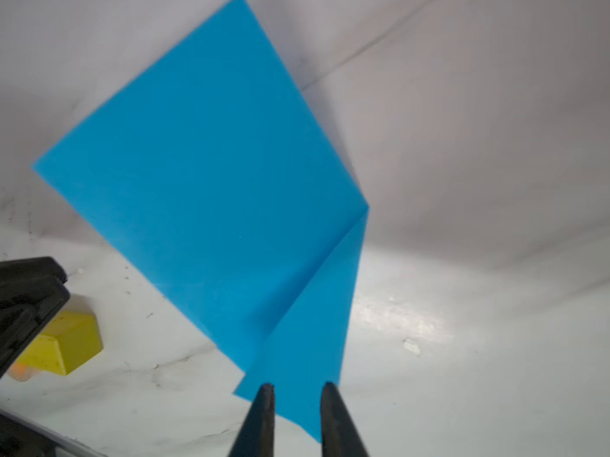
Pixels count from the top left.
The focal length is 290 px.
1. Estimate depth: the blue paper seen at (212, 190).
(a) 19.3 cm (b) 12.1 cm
b
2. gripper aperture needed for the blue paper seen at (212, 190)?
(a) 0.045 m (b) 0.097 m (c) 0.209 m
b
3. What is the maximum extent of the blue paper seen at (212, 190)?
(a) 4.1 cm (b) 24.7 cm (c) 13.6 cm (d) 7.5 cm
c
